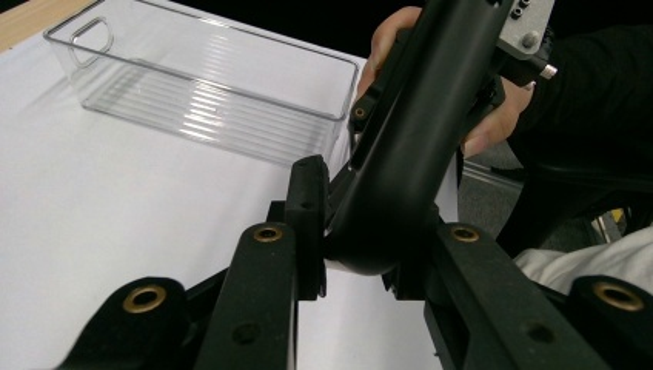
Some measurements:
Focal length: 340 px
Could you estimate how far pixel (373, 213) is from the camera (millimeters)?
It's about 75 millimeters away.
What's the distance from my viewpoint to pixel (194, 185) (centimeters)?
Maybe 29.6 centimeters.
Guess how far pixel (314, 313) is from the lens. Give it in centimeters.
Roughly 24.8 centimeters.
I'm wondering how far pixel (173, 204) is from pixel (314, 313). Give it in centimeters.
Around 14.8 centimeters.
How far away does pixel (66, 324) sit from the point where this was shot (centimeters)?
About 21.4 centimeters.
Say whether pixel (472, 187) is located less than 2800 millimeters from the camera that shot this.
yes
